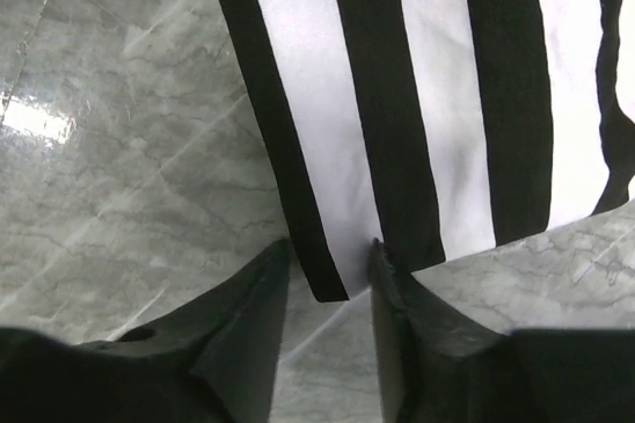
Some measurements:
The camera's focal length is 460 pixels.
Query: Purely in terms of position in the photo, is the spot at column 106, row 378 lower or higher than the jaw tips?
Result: The spot at column 106, row 378 is lower in the photo.
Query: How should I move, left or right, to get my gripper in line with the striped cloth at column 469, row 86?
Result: My answer: right.
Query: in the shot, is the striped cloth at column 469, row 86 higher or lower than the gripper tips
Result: The striped cloth at column 469, row 86 is higher in the shot.
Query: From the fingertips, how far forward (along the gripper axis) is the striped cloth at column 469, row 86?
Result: The striped cloth at column 469, row 86 is 30 millimetres ahead.
